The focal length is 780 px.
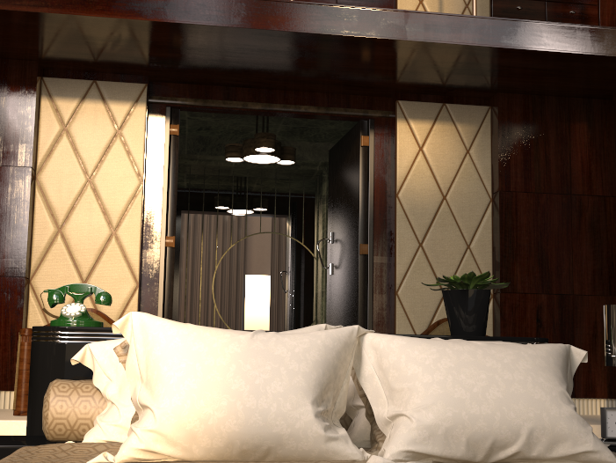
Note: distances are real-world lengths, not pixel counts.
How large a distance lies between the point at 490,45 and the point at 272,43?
3.72 feet

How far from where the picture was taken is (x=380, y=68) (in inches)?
175

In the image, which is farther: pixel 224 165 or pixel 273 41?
pixel 224 165

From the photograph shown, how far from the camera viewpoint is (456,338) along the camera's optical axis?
7.59 ft

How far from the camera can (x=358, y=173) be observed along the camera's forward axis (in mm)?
4895

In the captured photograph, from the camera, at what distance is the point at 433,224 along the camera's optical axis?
4706 mm

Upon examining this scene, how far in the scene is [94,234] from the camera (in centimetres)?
438

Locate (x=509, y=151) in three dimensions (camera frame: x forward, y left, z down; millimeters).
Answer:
(4754, -1214, -478)

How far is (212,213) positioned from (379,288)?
2161 mm

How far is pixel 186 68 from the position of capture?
4.47 metres

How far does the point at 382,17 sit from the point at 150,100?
1486 millimetres

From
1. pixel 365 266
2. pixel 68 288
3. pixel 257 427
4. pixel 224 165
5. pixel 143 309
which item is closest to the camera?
pixel 257 427

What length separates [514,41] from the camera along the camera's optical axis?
4.15 meters

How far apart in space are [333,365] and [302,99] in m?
3.42

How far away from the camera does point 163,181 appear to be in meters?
4.64

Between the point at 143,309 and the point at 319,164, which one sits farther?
the point at 319,164

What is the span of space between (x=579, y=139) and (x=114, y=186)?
281cm

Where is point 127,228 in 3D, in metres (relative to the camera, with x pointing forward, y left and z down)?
(4.42, 1.02, -0.02)

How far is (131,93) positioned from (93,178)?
54 centimetres

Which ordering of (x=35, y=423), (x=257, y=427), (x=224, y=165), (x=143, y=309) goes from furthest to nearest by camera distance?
(x=224, y=165) → (x=143, y=309) → (x=35, y=423) → (x=257, y=427)

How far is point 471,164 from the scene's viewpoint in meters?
4.80

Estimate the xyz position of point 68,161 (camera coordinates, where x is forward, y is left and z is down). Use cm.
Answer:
(442, 136, -40)

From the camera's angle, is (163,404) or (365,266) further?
(365,266)
